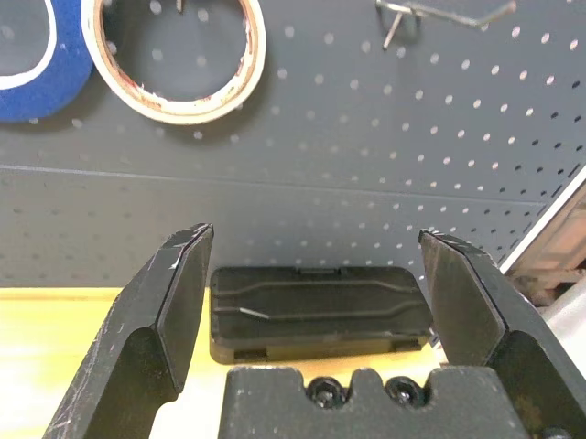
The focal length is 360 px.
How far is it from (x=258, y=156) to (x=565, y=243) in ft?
3.349

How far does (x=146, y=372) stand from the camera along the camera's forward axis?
8.0cm

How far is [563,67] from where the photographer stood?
0.253 m

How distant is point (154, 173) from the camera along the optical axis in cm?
25.3

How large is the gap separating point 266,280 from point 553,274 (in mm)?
1029

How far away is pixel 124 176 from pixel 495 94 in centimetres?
26.9

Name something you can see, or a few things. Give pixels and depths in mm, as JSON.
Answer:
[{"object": "flat black case", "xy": [316, 312], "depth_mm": 296}]

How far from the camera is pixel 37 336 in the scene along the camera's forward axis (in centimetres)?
28.7

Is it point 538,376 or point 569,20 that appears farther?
point 569,20

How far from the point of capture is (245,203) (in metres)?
0.281

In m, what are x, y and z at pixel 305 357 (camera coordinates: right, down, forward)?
(0.014, 0.110, 0.296)

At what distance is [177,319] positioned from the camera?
0.088 m

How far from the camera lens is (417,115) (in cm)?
25.5

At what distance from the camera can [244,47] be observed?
20.7cm

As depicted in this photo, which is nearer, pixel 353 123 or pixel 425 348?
pixel 353 123

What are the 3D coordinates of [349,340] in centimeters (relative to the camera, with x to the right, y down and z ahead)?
(4.9, 9.6, 29.3)

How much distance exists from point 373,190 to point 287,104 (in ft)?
0.338

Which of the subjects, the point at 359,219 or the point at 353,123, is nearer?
the point at 353,123
